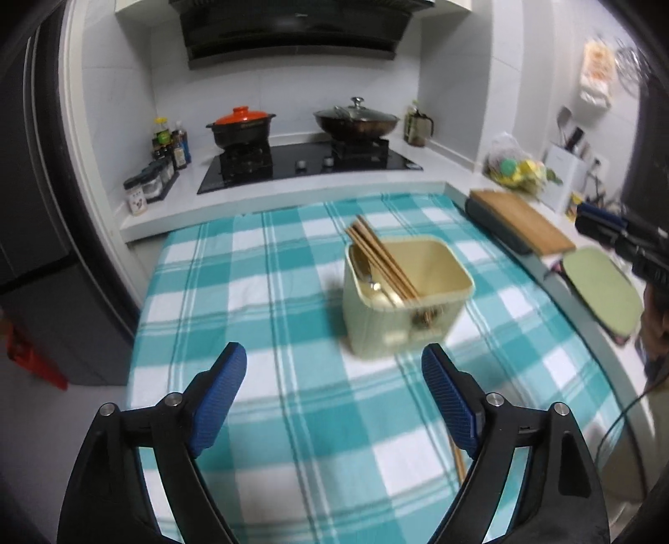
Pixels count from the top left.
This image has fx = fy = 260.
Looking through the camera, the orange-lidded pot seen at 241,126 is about 68.1 centimetres away.
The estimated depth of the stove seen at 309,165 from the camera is 78.8 centimetres.
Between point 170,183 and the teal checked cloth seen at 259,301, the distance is 64.1 centimetres.
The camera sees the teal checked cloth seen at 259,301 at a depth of 44.1 centimetres.
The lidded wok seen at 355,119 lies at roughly 70.8 centimetres from the camera.
